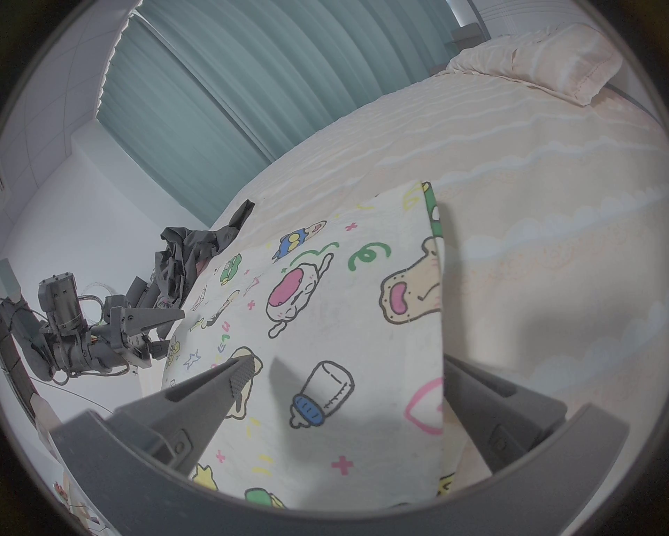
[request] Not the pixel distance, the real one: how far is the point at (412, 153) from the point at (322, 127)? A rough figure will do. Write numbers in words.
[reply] One hundred thirty-seven centimetres
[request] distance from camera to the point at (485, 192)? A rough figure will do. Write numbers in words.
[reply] Ten centimetres
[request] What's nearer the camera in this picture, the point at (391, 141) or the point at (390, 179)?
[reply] The point at (390, 179)
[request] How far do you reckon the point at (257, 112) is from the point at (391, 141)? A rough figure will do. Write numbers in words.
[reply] One hundred fifty-one centimetres
